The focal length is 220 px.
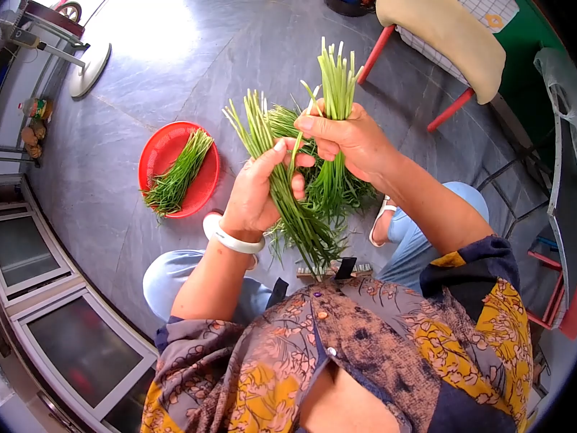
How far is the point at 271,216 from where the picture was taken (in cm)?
29.8

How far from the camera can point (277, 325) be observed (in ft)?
0.906

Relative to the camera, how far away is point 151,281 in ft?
1.010

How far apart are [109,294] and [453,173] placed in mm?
1693

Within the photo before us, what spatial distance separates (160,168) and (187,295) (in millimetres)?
719

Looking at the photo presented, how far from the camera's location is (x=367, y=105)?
0.681 metres

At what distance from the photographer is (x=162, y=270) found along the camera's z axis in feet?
1.021

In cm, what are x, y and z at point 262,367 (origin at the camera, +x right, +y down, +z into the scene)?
(-2.5, 16.9, 20.5)

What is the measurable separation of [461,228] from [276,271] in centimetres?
63.8

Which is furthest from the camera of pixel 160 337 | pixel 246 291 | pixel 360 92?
pixel 360 92

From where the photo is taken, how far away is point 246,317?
0.361 m

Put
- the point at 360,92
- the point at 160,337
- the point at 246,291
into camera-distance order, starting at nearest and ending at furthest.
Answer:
the point at 160,337, the point at 246,291, the point at 360,92

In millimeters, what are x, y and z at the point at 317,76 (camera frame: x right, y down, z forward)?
(114, -497, 675)

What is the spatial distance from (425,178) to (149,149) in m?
0.880

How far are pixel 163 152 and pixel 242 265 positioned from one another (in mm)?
721

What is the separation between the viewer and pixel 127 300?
0.809 m

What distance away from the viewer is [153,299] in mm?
306

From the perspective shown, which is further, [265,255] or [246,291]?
[265,255]

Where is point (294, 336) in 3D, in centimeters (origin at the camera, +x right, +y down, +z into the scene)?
(1.0, 14.7, 24.4)

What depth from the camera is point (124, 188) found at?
0.784m

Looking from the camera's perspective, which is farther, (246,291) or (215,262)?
(246,291)

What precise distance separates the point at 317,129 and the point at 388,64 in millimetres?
731
